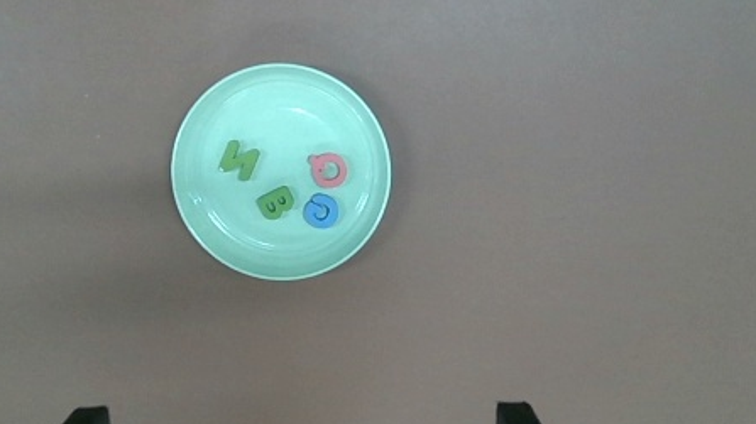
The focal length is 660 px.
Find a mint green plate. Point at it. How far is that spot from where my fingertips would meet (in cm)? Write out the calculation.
Where the fingertips would meet: at (303, 416), depth ~ 16.4 cm
Mint green plate: at (278, 213), depth ~ 61.2 cm
Forward = object depth - fingertip depth = 61.2 - 16.4 = 44.8 cm
Right of the fingertips ~ -5.3 cm
Down from the fingertips ~ -2.7 cm
Total distance = sqrt(forward**2 + right**2 + down**2) = sqrt(44.8**2 + (-5.3)**2 + (-2.7)**2) = 45.2 cm
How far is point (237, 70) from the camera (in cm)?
60.2
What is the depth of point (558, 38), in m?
0.593
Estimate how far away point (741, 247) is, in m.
0.620
